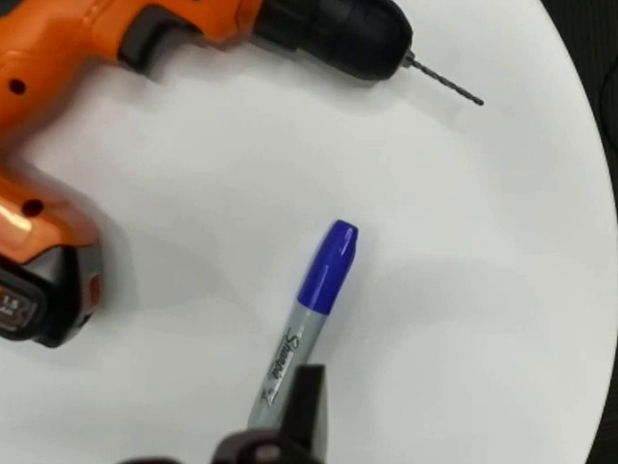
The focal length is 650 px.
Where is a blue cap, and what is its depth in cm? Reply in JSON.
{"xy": [331, 265], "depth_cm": 34.1}
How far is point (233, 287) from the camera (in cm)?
35.7
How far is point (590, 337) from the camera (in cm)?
40.5
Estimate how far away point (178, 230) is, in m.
0.344
